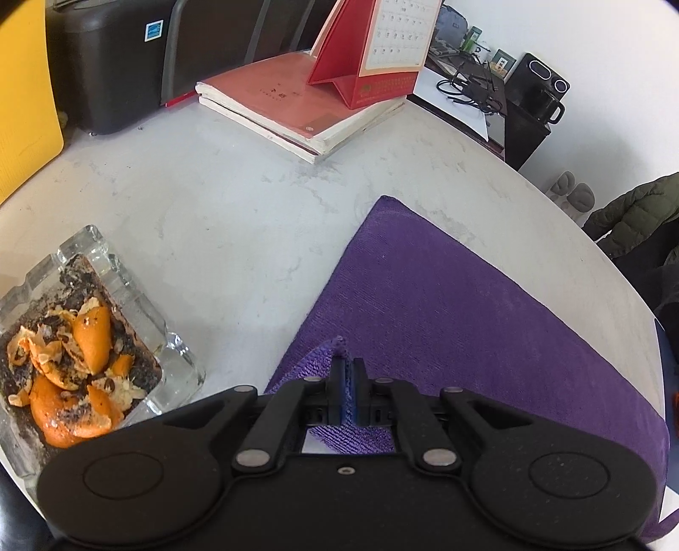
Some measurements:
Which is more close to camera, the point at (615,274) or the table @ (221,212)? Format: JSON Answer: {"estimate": "table @ (221,212)"}
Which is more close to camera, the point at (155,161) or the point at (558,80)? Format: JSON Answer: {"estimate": "point at (155,161)"}
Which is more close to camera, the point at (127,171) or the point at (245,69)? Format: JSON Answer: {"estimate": "point at (127,171)"}
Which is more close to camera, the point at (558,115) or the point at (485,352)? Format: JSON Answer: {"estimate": "point at (485,352)"}
